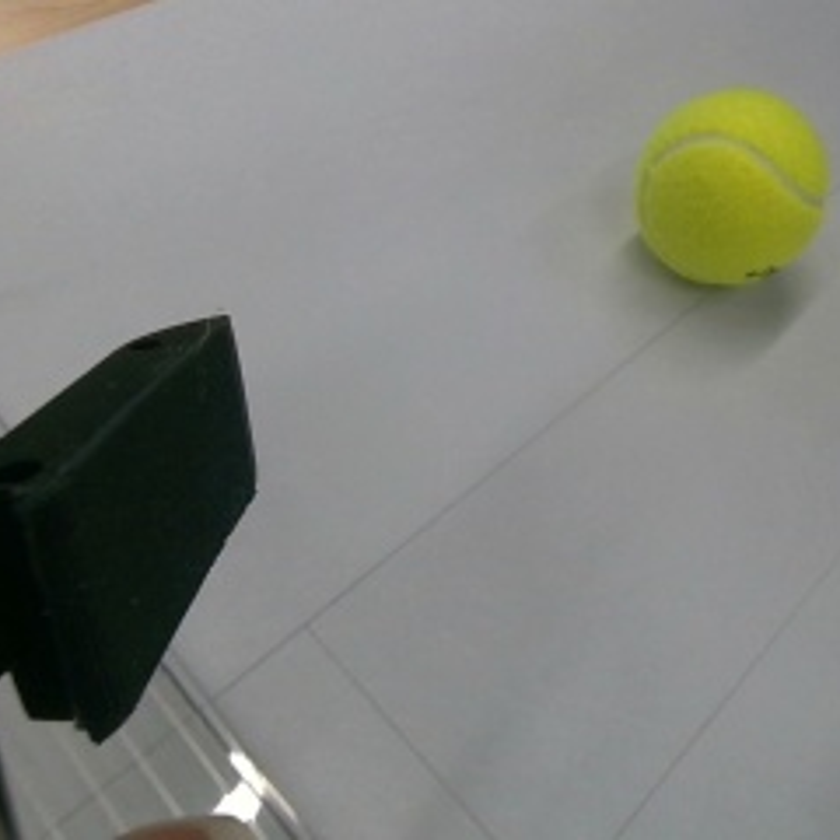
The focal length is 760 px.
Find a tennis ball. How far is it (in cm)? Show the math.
Location: (733, 166)
Edges: (733, 92), (733, 285)
Apparent span = 285 − 92 = 193 px
Real span ≈ 6.3 cm
Depth = focal length × real span ÷ apparent span = 760 × 6.3 ÷ 193 = 24.8 cm
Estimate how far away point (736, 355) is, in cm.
26.7
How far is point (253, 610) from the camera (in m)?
0.194
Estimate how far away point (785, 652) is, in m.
0.205
